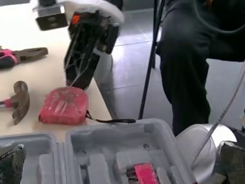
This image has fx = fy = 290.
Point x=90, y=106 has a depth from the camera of 37cm.
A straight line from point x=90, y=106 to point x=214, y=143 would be 17cm long.
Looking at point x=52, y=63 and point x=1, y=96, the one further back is point x=52, y=63.
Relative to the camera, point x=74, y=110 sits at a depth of 35cm.
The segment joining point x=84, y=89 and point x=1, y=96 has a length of 11cm.
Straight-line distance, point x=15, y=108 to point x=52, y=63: 12cm.
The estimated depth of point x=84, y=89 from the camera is 39cm.
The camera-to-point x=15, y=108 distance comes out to 36cm.
